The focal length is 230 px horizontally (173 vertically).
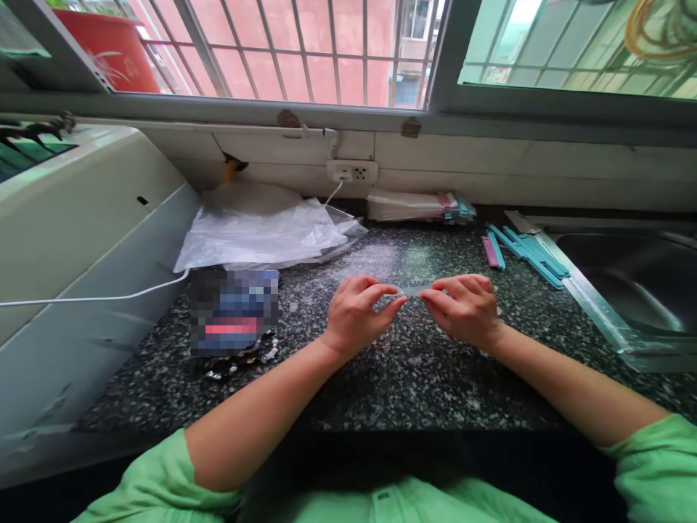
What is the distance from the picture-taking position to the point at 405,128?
0.444m

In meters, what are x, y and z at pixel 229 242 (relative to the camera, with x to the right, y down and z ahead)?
(-0.202, -0.044, 0.436)

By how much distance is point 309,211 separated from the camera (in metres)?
0.501

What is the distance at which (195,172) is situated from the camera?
1.863ft

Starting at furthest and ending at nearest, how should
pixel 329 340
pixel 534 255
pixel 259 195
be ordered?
1. pixel 259 195
2. pixel 534 255
3. pixel 329 340

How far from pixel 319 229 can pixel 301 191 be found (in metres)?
0.264

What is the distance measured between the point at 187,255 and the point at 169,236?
0.322ft

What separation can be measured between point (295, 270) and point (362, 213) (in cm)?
25.2

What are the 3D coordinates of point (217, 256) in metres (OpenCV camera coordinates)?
(-0.200, -0.010, 0.392)

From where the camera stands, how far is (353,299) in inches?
9.99

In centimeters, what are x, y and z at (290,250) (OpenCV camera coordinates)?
(-9.7, -2.6, 42.1)

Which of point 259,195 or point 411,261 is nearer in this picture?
point 411,261

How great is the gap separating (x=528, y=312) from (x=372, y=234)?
35.1cm

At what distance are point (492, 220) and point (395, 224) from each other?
24.8 centimetres

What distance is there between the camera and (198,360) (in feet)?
1.079

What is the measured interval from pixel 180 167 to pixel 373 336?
0.633 meters

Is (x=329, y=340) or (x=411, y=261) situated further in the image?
(x=411, y=261)

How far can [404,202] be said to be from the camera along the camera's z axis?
1.632 feet

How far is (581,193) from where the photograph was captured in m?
0.496

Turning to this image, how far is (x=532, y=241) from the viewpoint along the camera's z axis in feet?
1.484

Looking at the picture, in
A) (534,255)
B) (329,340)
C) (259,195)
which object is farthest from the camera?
(259,195)

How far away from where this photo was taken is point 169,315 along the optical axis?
38.8 centimetres
